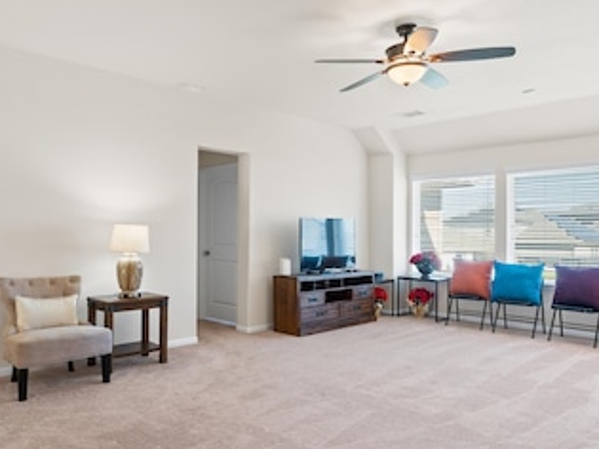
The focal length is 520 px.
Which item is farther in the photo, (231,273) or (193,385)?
(231,273)

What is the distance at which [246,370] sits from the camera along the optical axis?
178 inches

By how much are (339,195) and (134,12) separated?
4516 mm

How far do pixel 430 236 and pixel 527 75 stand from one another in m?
3.42

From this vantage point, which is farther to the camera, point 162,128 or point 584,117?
point 584,117

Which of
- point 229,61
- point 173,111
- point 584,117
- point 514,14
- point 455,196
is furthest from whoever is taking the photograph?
point 455,196

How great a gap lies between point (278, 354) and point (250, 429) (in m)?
1.93

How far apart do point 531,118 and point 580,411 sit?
156 inches

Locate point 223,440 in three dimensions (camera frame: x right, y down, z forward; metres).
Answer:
(-0.46, 1.26, 2.99)

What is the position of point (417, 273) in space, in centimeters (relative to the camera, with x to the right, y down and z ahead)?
(169, 72, 801)

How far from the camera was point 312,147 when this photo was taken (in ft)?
23.1

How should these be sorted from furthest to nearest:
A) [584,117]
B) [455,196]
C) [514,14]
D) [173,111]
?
[455,196]
[584,117]
[173,111]
[514,14]

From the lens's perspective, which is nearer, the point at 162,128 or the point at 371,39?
the point at 371,39

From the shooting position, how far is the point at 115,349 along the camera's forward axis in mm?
4605

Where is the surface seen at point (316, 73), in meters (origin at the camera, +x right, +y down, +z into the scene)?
(0.13, -1.42, 4.94)

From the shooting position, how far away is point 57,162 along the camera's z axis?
14.2 ft

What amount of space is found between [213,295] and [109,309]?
288cm

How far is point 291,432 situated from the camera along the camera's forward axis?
3168mm

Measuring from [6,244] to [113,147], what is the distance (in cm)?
133

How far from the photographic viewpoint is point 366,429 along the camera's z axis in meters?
3.29

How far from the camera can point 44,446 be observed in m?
2.77

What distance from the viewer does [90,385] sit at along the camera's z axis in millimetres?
3877

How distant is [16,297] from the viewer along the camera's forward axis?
3774 millimetres
